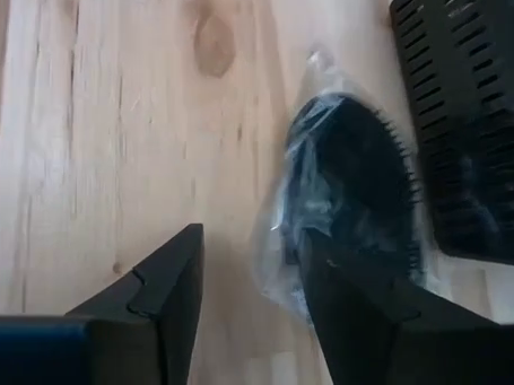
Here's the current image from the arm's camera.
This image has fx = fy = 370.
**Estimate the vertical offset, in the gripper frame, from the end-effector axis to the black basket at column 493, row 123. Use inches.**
You'd move 1.2 in up.

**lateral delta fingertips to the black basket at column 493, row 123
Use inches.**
About 3.5 in right.

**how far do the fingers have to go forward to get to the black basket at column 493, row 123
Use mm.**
35 mm ahead.

